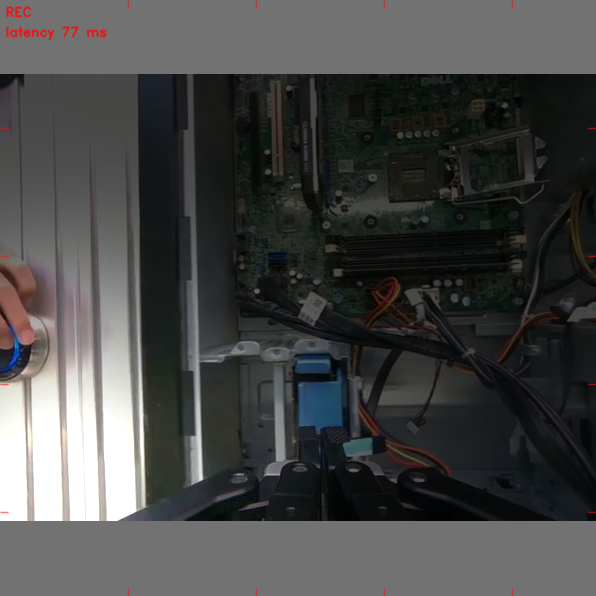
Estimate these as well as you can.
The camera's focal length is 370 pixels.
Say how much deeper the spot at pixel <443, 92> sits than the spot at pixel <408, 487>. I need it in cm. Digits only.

21.0

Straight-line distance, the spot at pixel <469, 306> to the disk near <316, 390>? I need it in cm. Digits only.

18.9

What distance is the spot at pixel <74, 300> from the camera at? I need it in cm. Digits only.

37.4

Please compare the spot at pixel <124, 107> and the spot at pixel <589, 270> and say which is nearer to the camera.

spot at pixel <589, 270>

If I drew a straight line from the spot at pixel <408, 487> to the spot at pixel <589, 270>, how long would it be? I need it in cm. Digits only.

26.2

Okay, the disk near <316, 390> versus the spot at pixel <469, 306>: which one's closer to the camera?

disk near <316, 390>

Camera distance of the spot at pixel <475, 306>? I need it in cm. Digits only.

31.0

